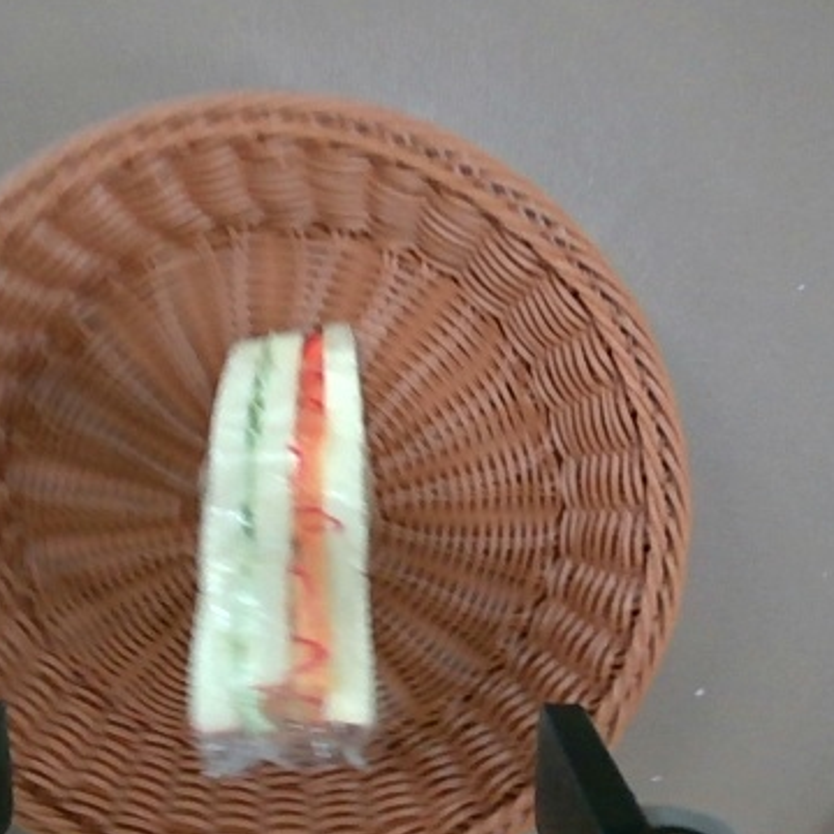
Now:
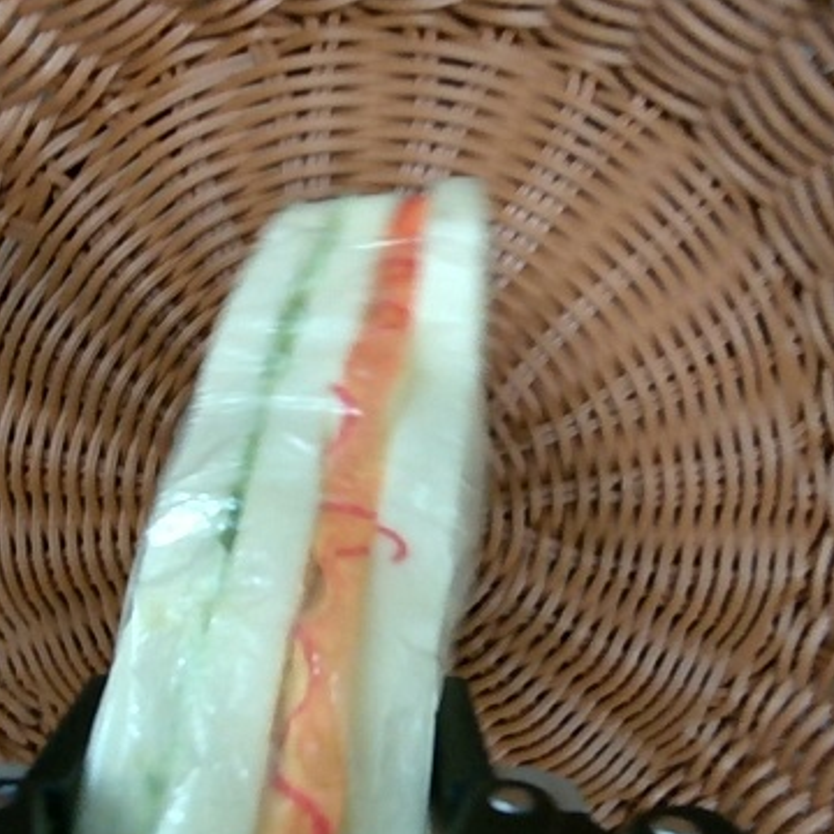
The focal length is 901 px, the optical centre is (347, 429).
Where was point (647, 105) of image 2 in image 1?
[429, 268]
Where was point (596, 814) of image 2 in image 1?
[449, 705]
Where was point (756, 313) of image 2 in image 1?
[505, 383]
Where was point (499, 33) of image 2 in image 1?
[341, 233]
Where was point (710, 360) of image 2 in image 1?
[481, 411]
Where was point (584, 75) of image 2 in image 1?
[392, 253]
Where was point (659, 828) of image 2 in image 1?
on the gripper
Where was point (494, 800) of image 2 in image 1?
on the gripper
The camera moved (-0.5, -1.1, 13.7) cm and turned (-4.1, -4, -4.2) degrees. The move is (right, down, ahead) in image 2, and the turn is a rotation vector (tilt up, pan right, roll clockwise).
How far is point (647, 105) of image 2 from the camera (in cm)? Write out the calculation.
Match in image 1: (429, 268)
Lens distortion: small
Corrected for the turn = (429, 268) rotated by (4.1, 4, 4.2) degrees = (509, 208)
Parallax in x = 509 - 647 = -138 px
Pixels from centre = 509 - 347 = 162 px
Depth = (focal length * move right - pixels from centre * move ahead) / parallax = (901 * (-0.5) - 162 * 13.7) / (-138) = (-450.5 - 2219.4) / (-138) = -2669.9 / (-138) = 19.3 cm
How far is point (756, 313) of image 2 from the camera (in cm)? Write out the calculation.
Match in image 1: (505, 383)
Lens distortion: small
Corrected for the turn = (505, 383) rotated by (4.1, 4, 4.2) degrees = (577, 331)
Parallax in x = 577 - 756 = -179 px
Pixels from centre = 577 - 347 = 230 px
Depth = (focal length * move right - pixels from centre * move ahead) / parallax = (901 * (-0.5) - 230 * 13.7) / (-179) = (-450.5 - 3151) / (-179) = -3601.5 / (-179) = 20.1 cm
